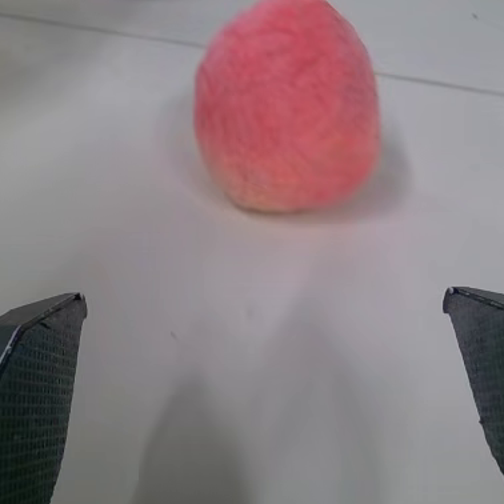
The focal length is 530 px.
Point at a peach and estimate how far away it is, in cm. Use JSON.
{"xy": [288, 100], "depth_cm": 15.9}
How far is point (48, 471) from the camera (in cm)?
7.7
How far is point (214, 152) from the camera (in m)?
0.177
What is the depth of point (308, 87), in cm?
15.8
